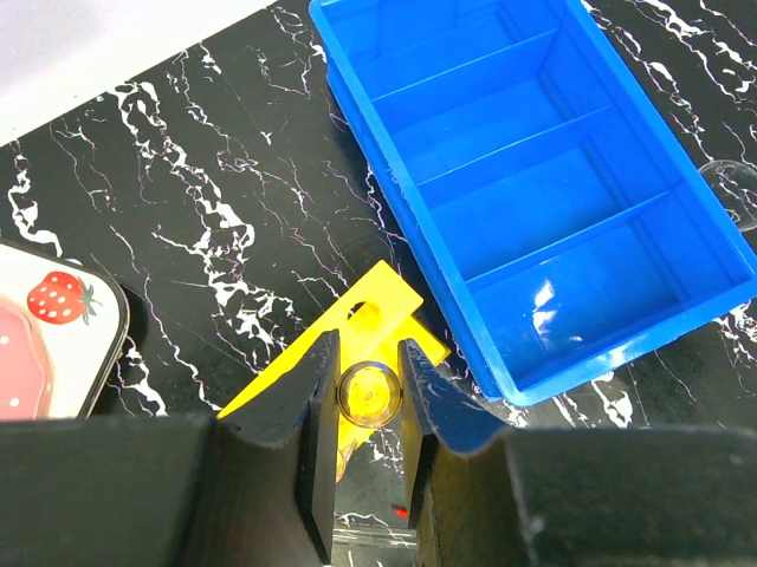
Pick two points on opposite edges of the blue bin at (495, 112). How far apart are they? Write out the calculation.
Physical span ≈ 20.6 cm
Opposite edges: (397, 218), (644, 95)
Span in the image = sqrt((644 - 397)^2 + (218 - 95)^2) = 276 px
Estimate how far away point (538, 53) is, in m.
0.398
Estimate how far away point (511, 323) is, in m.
0.377
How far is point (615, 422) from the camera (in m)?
0.363
